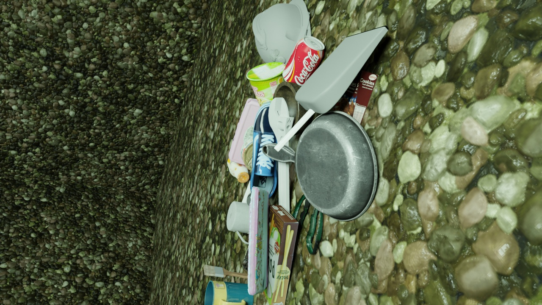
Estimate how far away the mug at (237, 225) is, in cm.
104.8
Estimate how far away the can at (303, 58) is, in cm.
86.7
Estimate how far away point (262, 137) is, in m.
0.884
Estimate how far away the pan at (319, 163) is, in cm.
72.9
